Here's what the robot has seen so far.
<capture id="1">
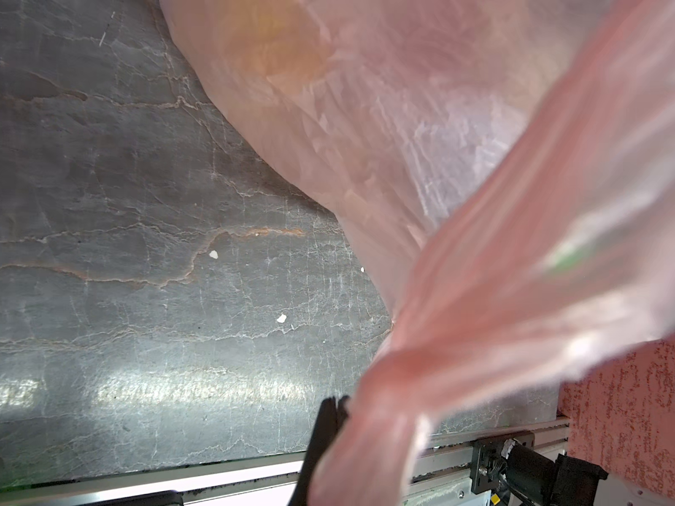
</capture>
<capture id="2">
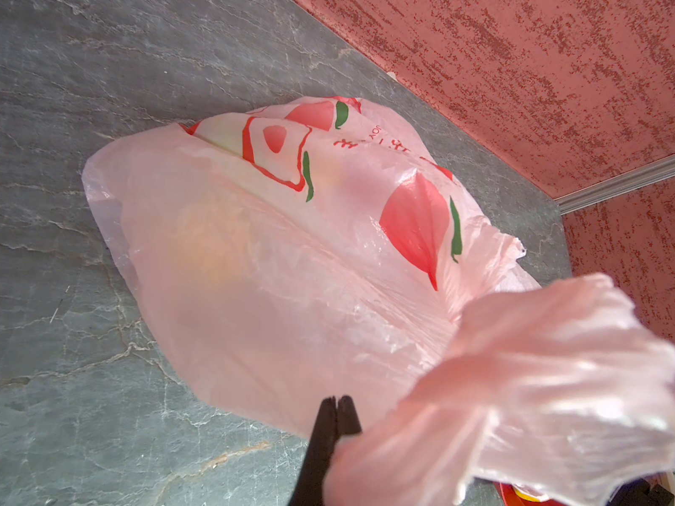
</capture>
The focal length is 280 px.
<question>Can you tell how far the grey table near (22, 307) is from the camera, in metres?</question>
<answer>0.191 meters</answer>
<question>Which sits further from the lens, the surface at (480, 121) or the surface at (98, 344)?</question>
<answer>the surface at (480, 121)</answer>
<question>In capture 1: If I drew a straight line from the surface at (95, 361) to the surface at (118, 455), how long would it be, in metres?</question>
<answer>0.064 meters</answer>
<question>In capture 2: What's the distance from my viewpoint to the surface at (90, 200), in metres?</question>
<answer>0.219 meters</answer>
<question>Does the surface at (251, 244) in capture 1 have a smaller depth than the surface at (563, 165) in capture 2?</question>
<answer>yes</answer>
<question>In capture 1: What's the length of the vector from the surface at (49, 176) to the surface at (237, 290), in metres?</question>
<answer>0.135 meters</answer>
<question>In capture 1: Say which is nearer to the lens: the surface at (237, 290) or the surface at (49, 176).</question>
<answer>the surface at (49, 176)</answer>
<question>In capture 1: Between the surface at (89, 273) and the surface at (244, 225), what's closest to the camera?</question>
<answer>the surface at (89, 273)</answer>
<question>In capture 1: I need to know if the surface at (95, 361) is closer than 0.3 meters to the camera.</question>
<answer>yes</answer>
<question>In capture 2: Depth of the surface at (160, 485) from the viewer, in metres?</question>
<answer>0.206 meters</answer>
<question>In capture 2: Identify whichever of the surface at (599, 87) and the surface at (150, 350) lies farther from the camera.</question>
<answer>the surface at (599, 87)</answer>
